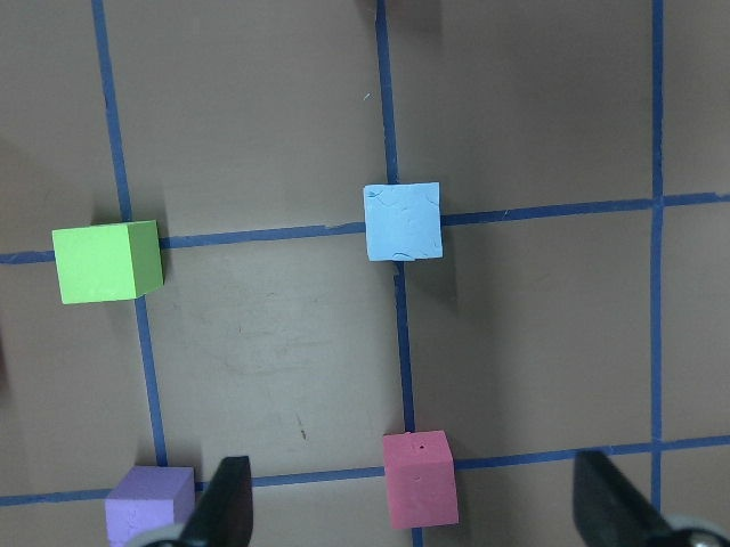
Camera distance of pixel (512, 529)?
about 52.4 centimetres
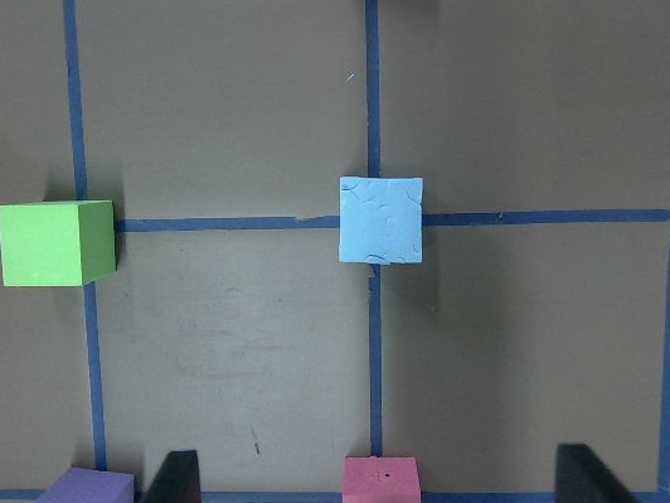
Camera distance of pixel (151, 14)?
about 45.7 centimetres
